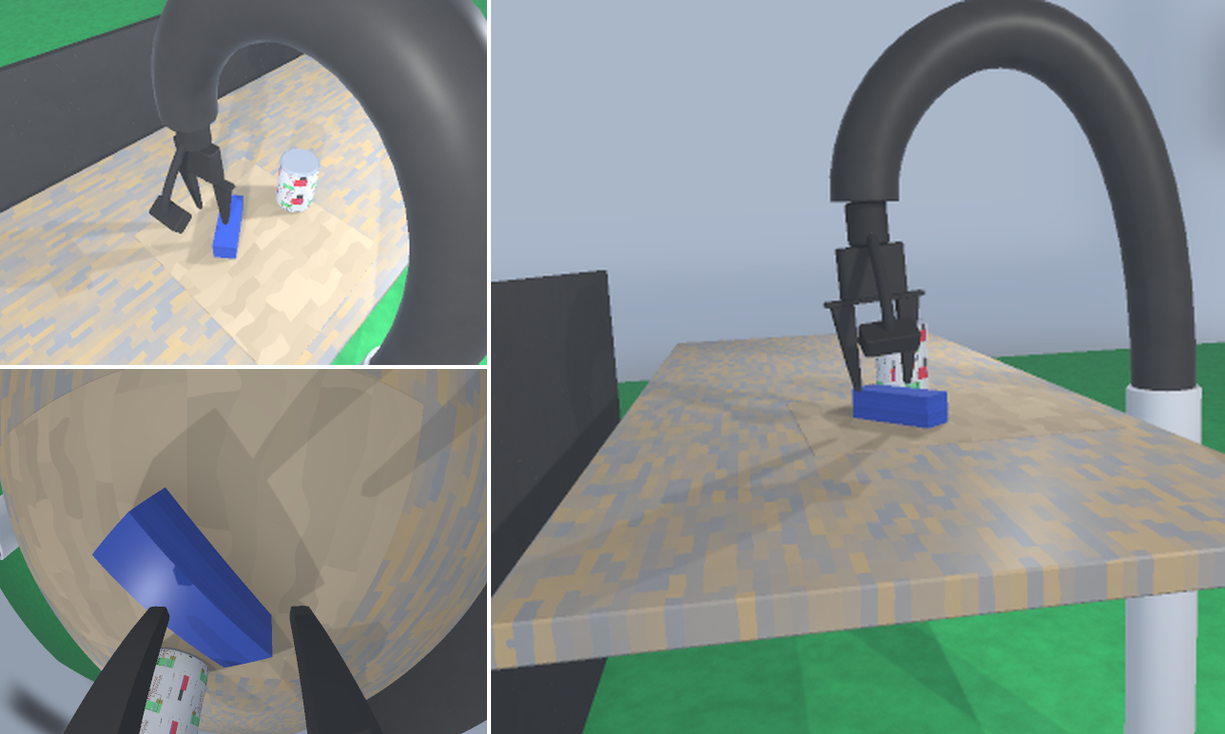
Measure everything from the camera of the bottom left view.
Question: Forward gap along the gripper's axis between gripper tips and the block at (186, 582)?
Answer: About 0.010 m

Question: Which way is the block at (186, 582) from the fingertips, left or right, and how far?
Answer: Left by 0.019 m

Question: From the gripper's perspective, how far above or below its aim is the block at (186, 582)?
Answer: Up by 0.009 m

